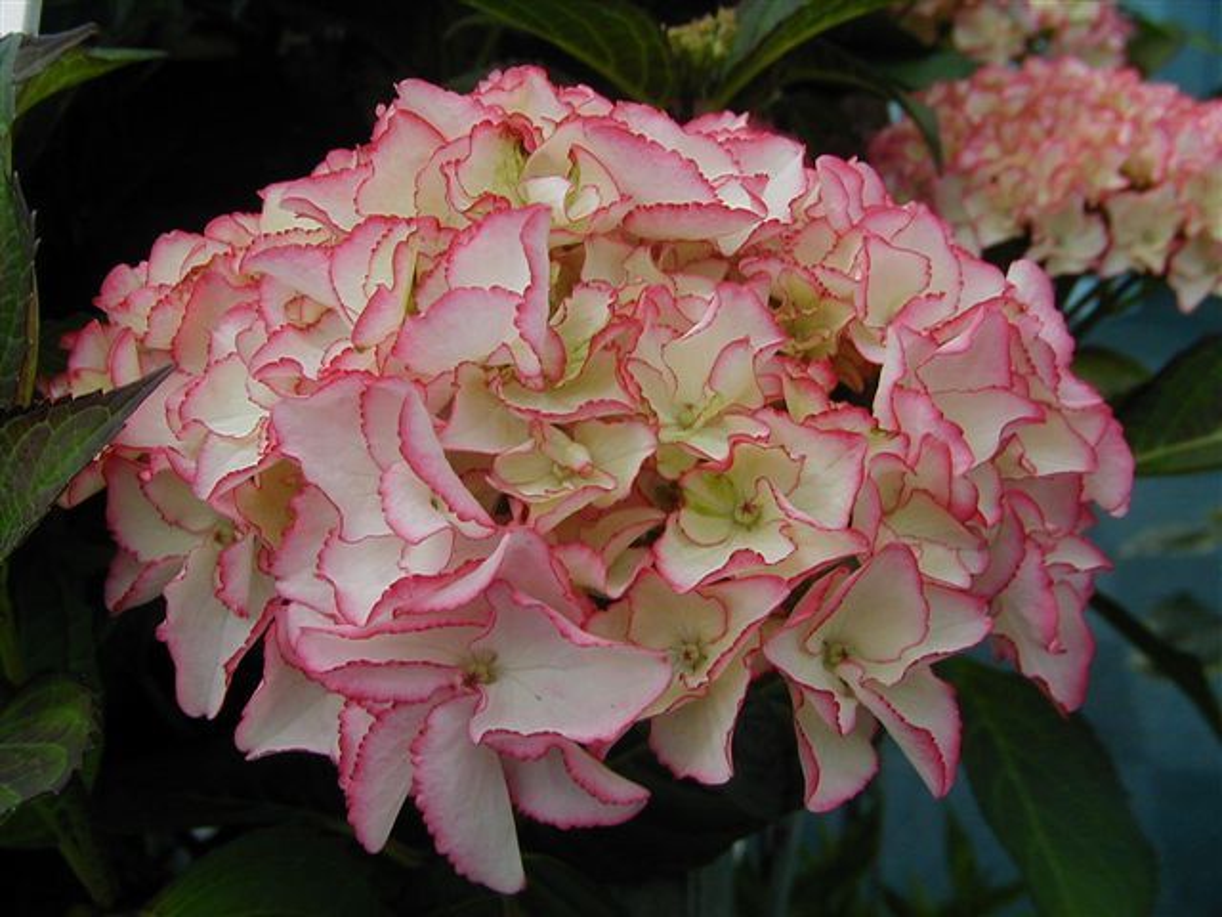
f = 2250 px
the clustered floret at pixel (x=592, y=465) how wide
I need it in m. Just the number.
0.175
Could you estimate how far the clustered floret at pixel (x=592, y=465) is from the camera? I need it in m. Just the number.
0.356
